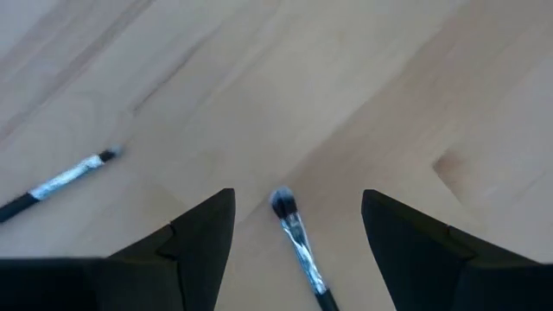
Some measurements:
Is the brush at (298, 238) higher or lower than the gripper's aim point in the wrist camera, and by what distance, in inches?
down 1
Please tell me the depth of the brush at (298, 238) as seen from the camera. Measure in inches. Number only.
5
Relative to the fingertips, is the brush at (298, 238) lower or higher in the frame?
lower
